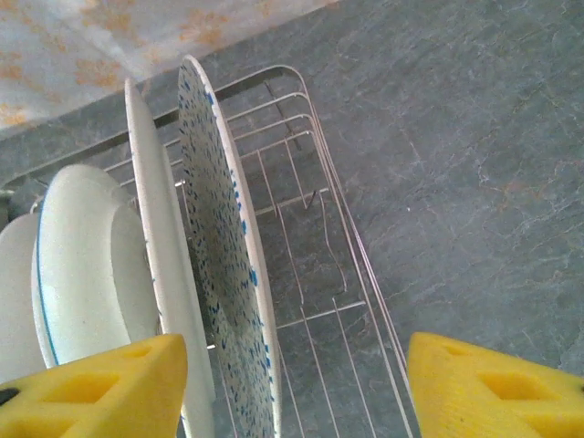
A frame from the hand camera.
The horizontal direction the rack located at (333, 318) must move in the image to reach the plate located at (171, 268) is left.
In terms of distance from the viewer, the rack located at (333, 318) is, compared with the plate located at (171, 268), farther.
